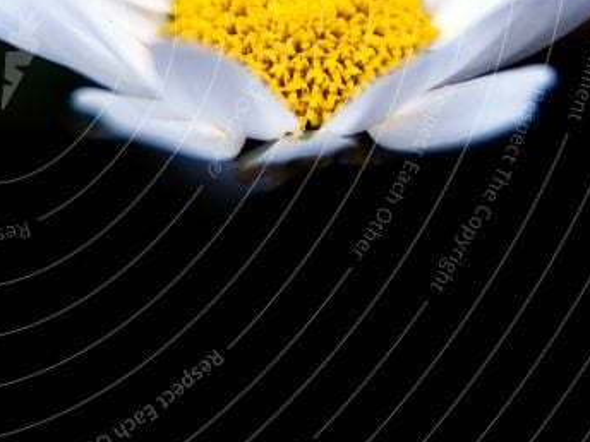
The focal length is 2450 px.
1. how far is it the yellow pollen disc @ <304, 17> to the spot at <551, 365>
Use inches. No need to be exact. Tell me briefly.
The straight-line distance between the yellow pollen disc @ <304, 17> and the spot at <551, 365> is 1 in.
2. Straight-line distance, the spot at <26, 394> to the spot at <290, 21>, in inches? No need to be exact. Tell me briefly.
A string stretched from the spot at <26, 394> to the spot at <290, 21> would measure 1 in.
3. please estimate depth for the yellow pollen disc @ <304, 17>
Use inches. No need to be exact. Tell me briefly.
The yellow pollen disc @ <304, 17> sits 5 in from the camera.
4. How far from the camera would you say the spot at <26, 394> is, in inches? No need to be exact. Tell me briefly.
The spot at <26, 394> sits 6 in from the camera.
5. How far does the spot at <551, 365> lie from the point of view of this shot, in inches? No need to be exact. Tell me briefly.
The distance from the camera to the spot at <551, 365> is 6 in.
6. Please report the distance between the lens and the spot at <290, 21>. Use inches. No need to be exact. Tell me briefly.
Measured from the camera, the spot at <290, 21> is 5 in away.
